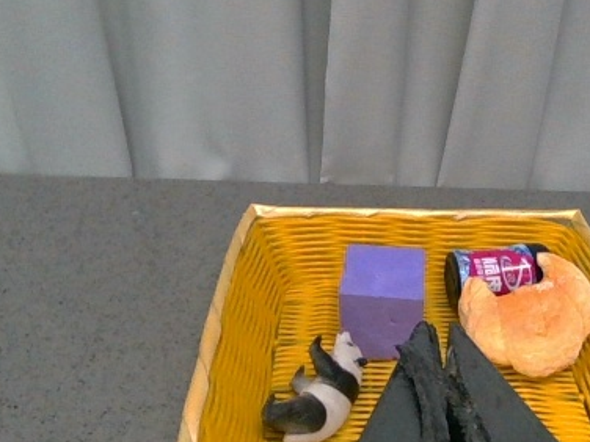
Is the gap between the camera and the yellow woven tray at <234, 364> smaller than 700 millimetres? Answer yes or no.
Yes.

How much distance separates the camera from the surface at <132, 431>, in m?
Depth: 0.405 metres.

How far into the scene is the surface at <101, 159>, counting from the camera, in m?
It's roughly 0.662 metres from the lens.

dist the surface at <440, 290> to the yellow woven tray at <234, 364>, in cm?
I'd say 19.3 centimetres.

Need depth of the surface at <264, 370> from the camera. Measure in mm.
Looks like 425 millimetres.

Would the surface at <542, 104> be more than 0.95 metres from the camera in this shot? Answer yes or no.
No.

